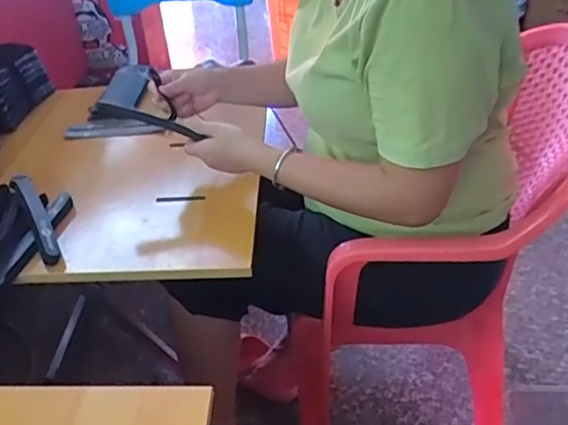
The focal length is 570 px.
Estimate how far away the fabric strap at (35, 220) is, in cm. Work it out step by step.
Endpoints: (18, 175), (57, 264)
Real size ≈ 13.4 cm
Apparent size = √((57 − 18)² + (264 − 175)²) = 97 px
Depth = focal length × real size ÷ apparent size = 570 × 13.4 ÷ 97 = 78.7 cm
